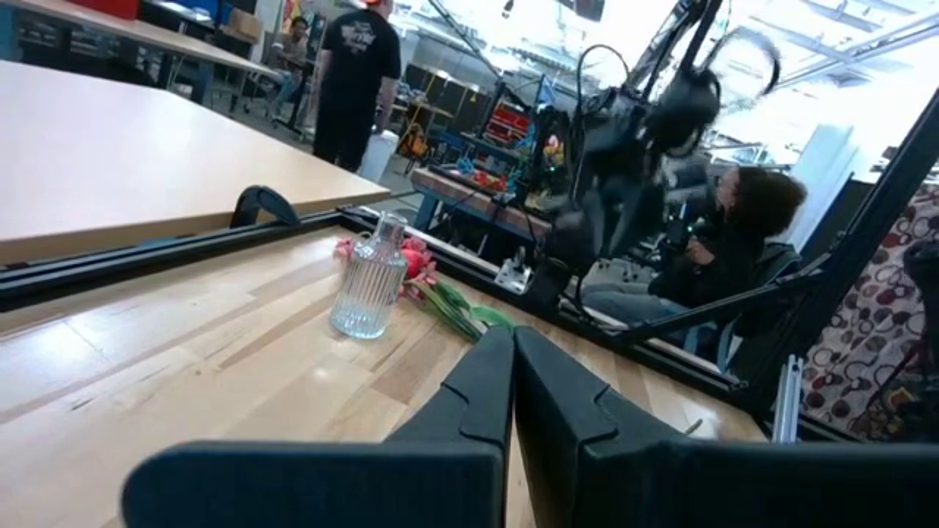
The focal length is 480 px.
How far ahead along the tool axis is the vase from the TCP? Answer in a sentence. Measured along the approach axis, the fingertips are short of the vase by 35.3 cm.
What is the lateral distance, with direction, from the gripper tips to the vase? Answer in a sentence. The sideways correction needed to align the end effector with the vase is 10.8 cm to the left.
